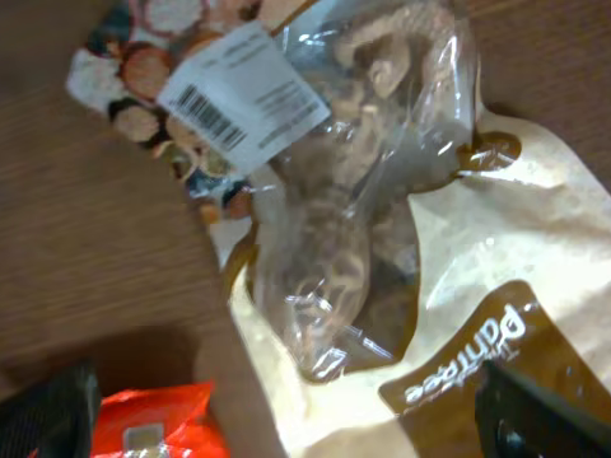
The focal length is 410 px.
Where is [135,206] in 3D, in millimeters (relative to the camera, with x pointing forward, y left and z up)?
(183, 77, 10)

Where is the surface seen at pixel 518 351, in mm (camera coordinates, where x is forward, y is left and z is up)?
(154, -78, -45)

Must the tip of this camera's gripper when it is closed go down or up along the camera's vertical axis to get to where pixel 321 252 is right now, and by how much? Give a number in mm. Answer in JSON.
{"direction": "up", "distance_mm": 27}

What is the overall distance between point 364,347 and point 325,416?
3.2cm

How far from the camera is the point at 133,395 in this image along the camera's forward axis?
0.561 feet

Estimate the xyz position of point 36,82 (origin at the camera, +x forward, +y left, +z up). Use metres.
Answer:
(0.177, 0.120, 0.066)

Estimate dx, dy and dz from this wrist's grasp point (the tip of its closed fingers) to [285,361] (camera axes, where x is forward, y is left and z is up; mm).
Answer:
(52, 3, -13)

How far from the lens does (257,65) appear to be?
131 millimetres

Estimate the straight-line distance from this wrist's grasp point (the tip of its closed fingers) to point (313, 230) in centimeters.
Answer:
5.5

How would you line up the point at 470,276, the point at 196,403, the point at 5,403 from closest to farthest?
the point at 5,403 → the point at 470,276 → the point at 196,403

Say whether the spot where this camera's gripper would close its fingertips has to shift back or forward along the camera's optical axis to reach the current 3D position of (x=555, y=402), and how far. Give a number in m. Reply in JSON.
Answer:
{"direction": "back", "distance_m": 0.021}

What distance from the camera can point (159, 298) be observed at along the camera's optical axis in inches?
7.40

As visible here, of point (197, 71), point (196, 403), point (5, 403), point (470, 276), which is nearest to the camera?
point (5, 403)

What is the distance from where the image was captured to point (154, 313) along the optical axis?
0.621ft

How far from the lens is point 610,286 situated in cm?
15.2

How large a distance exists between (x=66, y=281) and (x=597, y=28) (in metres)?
0.249

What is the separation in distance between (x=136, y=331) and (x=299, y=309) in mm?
97

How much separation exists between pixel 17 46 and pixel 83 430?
6.82 inches

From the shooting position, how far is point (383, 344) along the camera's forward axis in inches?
5.73

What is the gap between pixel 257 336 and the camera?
0.479 feet

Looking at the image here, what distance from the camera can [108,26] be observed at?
5.14 inches

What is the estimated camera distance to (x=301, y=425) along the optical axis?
15.6 centimetres

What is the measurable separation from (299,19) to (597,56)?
0.118 metres

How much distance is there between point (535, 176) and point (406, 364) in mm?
82

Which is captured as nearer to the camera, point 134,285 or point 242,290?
point 242,290

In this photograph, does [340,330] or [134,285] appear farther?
[134,285]

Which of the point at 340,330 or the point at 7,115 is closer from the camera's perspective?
the point at 340,330
